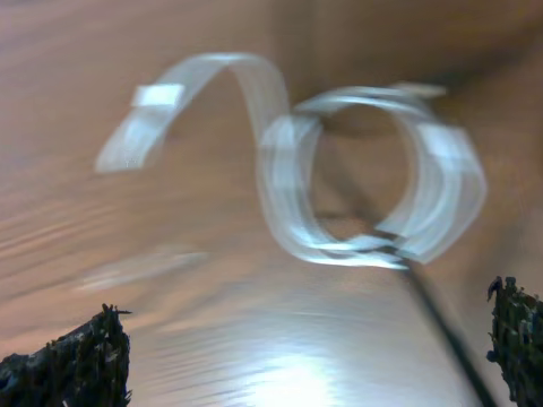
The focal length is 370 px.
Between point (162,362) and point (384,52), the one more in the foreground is point (384,52).
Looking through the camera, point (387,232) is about 20 centimeters away.
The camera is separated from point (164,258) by 24 centimeters.
